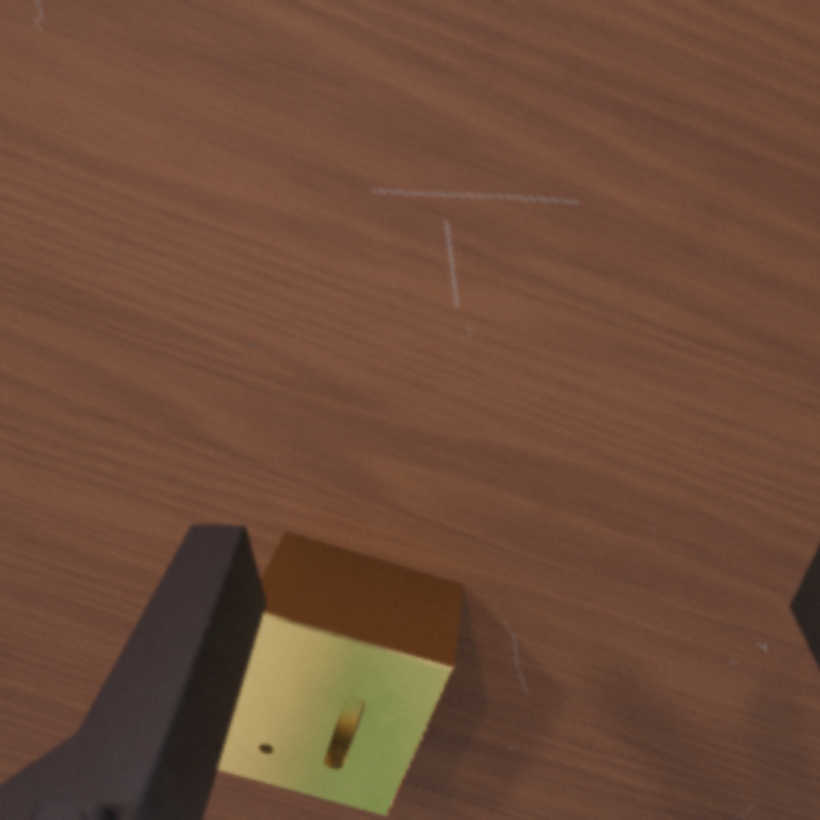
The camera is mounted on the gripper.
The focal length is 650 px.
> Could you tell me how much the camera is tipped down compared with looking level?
61 degrees
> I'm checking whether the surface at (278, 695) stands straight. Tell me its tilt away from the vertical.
90 degrees
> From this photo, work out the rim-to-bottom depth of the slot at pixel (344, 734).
0.8 cm
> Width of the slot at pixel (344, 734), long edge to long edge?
0.5 cm
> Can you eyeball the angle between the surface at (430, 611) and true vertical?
0 degrees
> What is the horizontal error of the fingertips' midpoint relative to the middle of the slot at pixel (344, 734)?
9.3 cm
